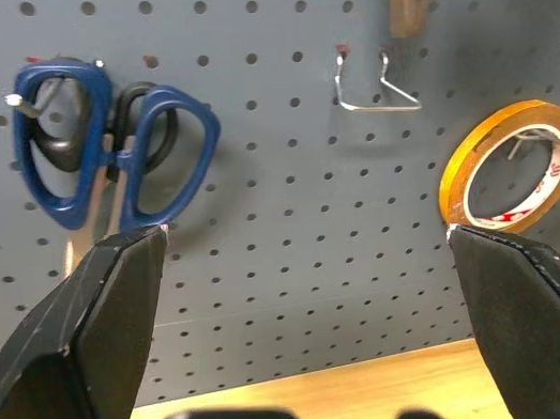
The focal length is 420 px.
distant one of the surface at (2, 139), the surface at (485, 53)	the surface at (485, 53)
depth at the surface at (352, 279)	32cm
the surface at (434, 82) depth from viewpoint	24cm
the surface at (2, 139) ↔ the surface at (122, 366) distance	18cm
viewer distance to the surface at (108, 272)	7cm
